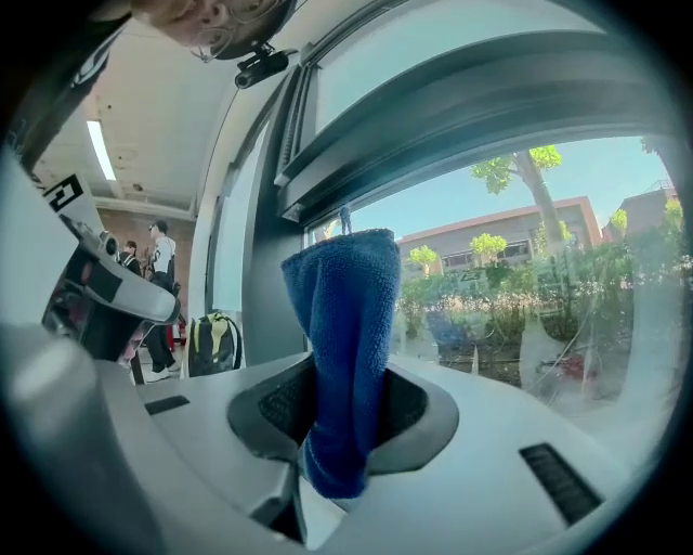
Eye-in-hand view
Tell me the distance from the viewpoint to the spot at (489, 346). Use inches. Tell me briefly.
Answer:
From where the picture was taken, the spot at (489, 346) is about 6.5 inches away.
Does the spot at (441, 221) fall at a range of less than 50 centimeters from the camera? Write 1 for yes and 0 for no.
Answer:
1
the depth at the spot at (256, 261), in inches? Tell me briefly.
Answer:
The camera is separated from the spot at (256, 261) by 11.2 inches.
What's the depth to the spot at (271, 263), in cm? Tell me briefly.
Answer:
The range from the camera to the spot at (271, 263) is 30.7 centimeters.
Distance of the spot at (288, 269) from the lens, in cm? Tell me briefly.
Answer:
The camera is separated from the spot at (288, 269) by 9.7 centimeters.
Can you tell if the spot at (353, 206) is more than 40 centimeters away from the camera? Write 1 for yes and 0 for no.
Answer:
0
